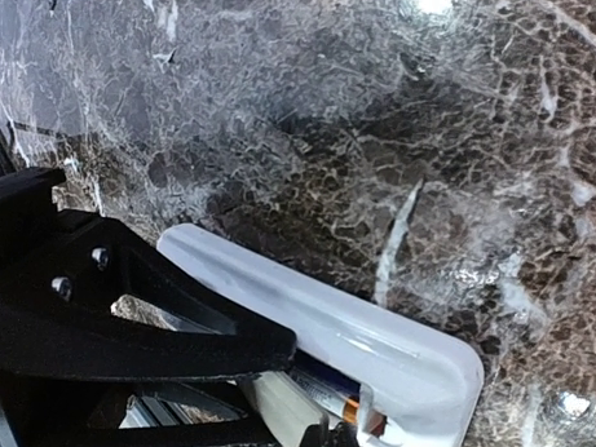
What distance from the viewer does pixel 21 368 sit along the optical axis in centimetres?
9.1

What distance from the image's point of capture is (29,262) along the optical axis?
10.6cm

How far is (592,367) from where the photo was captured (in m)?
0.086

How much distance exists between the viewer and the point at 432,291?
0.113 m

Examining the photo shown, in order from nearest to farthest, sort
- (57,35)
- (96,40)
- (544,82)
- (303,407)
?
(544,82) < (303,407) < (96,40) < (57,35)

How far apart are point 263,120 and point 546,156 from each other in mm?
89

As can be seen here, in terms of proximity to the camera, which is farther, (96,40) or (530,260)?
(96,40)

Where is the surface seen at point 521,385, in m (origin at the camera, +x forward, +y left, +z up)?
(0.100, -0.058, -0.043)

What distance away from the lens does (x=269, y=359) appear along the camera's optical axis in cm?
10.9

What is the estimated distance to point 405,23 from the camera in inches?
4.00

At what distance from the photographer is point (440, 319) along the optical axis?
113 mm

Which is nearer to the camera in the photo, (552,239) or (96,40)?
(552,239)

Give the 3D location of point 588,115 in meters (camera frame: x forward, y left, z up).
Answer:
(0.078, -0.061, 0.023)

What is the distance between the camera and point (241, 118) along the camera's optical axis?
14.9 centimetres

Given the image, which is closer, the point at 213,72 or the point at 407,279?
the point at 407,279

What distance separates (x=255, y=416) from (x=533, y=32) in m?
0.126

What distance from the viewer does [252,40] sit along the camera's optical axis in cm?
13.8

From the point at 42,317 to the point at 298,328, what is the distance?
0.069 meters

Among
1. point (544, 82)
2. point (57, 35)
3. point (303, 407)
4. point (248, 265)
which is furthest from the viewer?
point (57, 35)

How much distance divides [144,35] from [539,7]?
0.546 ft

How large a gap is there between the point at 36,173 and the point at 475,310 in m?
0.140

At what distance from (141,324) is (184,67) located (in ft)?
0.352

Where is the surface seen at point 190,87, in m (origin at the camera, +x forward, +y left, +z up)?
(0.165, 0.043, 0.053)
